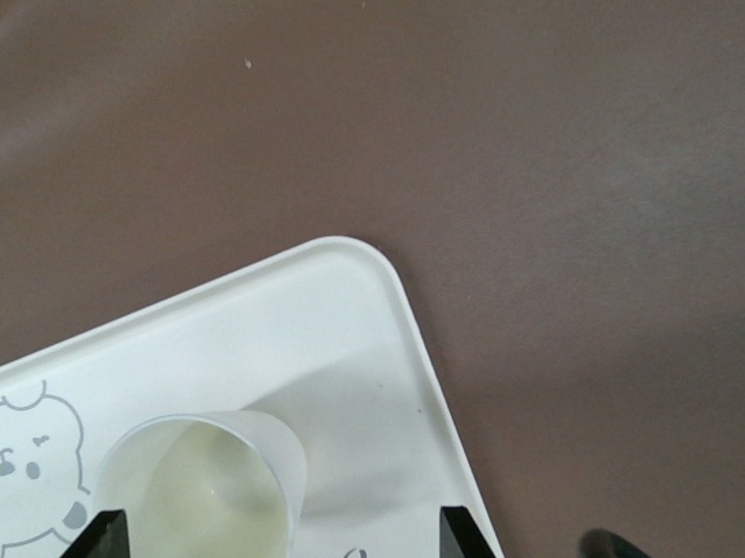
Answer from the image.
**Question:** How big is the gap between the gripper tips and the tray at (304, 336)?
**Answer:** approx. 11.1 cm

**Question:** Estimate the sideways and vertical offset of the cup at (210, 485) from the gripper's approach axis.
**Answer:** left: 4.1 cm; down: 3.1 cm

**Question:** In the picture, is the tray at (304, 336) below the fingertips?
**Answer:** no

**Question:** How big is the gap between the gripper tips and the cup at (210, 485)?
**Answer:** approx. 10.7 cm

